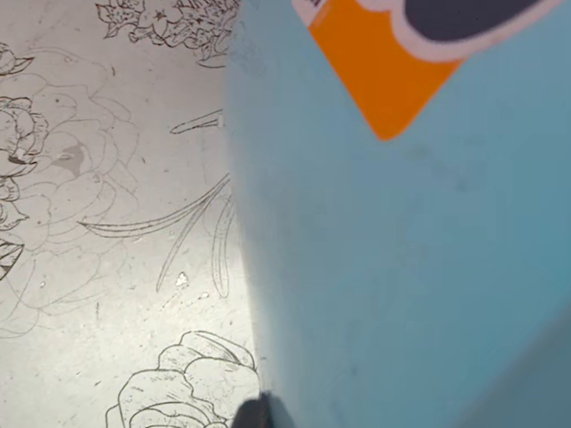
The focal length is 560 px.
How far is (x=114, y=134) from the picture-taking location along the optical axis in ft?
0.840

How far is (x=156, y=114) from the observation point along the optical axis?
0.850ft

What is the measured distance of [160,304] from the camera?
11.22 inches

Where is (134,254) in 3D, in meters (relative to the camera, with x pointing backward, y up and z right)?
(-0.274, -0.016, -0.071)

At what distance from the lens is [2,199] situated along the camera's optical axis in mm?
250

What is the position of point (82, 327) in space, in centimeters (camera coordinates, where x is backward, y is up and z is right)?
(-27.6, -4.7, -9.4)

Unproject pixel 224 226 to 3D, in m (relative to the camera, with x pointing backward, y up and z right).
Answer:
(-0.284, -0.004, -0.030)

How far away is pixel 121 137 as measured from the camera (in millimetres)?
257

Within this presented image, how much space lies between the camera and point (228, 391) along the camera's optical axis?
1.013ft

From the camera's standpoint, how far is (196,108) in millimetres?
264

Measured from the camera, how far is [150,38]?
9.80 inches

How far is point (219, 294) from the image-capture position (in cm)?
29.3
